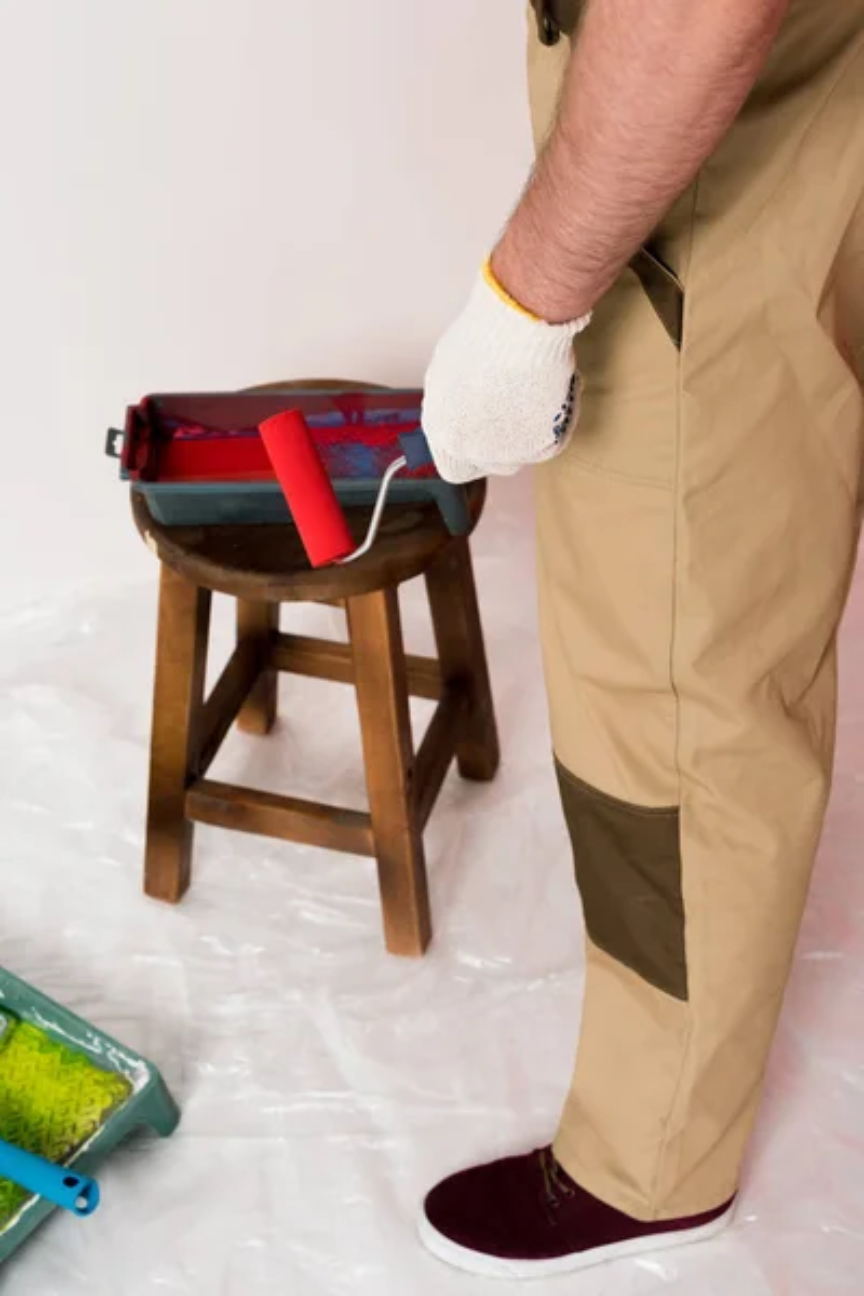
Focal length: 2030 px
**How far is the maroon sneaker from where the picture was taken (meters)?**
1.95 metres

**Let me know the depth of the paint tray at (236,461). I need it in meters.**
2.07 metres

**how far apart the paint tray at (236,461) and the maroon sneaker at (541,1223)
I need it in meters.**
0.81 metres

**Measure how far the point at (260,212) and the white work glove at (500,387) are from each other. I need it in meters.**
0.96 metres

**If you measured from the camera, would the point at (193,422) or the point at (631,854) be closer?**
The point at (631,854)

